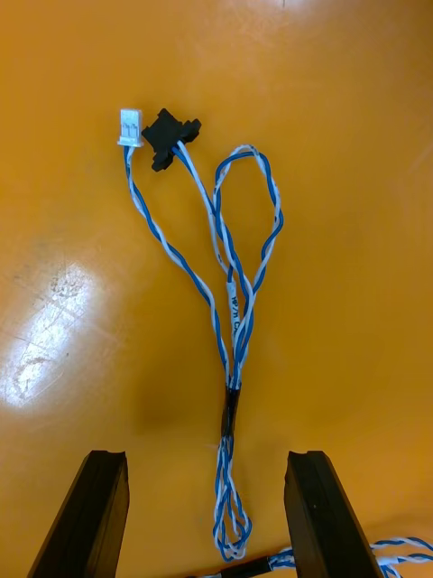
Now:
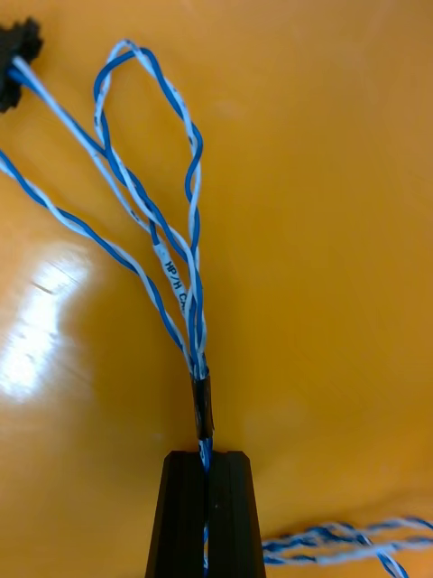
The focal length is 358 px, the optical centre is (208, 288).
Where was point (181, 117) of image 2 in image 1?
[274, 203]
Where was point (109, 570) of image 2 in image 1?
[149, 559]
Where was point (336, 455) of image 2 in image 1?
[355, 475]
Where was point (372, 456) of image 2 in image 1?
[384, 478]
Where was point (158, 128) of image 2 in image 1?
[254, 210]
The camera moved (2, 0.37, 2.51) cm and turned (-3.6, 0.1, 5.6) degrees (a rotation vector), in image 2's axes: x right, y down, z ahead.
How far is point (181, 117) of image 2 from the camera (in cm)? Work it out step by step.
In image 1: (274, 203)
Lens distortion: small
Without the rotation = (274, 203) rotated by (3.6, -0.1, -5.6) degrees = (265, 173)
Disparity in x = 265 − 181 = 84 px
Pixels from centre = 265 − 208 = 57 px
Depth = (focal length × move right − pixels from centre × move ahead) ÷ disparity = (358 × 2 − 57 × 2.51) ÷ 84 = (716 − 143.07) ÷ 84 = 572.93 ÷ 84 = 6.8 cm
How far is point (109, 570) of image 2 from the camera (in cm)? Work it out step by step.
In image 1: (149, 559)
Lens distortion: small
Without the rotation = (149, 559) rotated by (3.6, -0.1, -5.6) degrees = (175, 529)
Disparity in x = 175 − 109 = 66 px
Pixels from centre = 175 − 208 = -33 px
Depth = (focal length × move right − pixels from centre × move ahead) ÷ disparity = (358 × 2 − (-33) × 2.51) ÷ 66 = (716 − (-82.83)) ÷ 66 = 798.83 ÷ 66 = 12.1 cm
